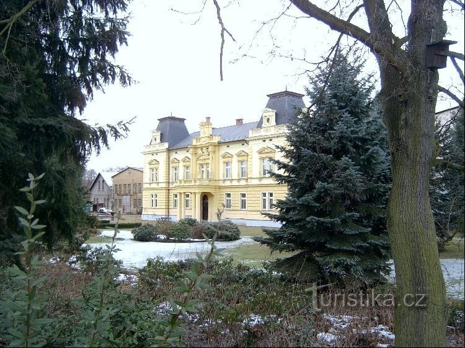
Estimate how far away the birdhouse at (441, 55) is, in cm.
342.8
